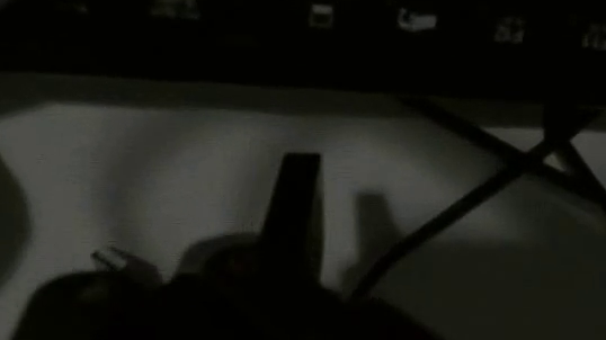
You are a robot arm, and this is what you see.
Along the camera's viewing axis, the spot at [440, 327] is 23.4 centimetres out.
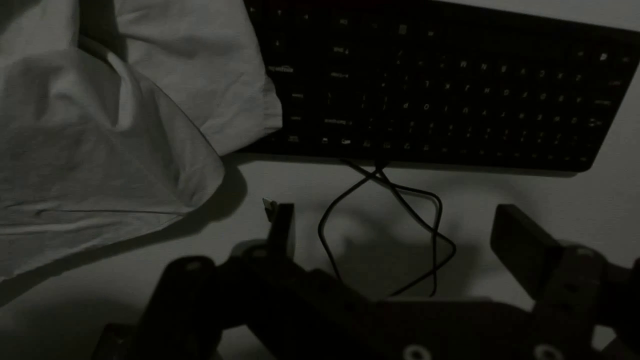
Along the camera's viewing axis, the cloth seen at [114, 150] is 24.7 centimetres out.
